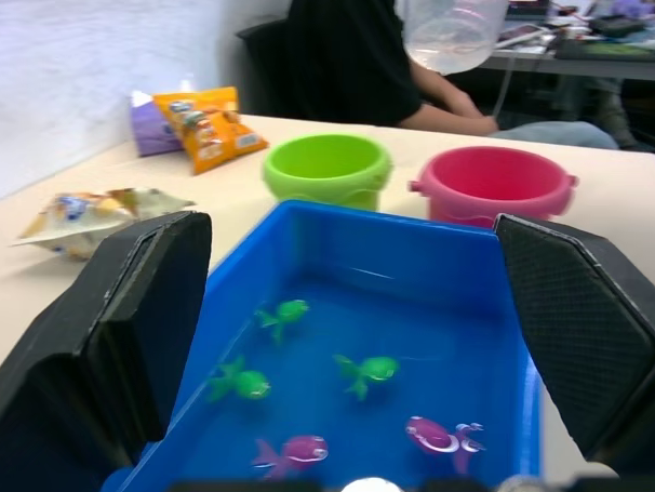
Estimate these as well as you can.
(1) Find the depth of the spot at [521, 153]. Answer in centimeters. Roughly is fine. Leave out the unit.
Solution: 36
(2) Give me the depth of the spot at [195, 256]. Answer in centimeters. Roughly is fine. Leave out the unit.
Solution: 8
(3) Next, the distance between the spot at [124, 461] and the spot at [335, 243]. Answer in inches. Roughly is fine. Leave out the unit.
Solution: 11
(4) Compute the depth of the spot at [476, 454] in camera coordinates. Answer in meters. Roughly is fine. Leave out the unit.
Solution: 0.21
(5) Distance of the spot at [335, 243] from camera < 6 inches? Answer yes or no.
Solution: No
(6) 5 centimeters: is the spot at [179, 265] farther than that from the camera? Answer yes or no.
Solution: Yes
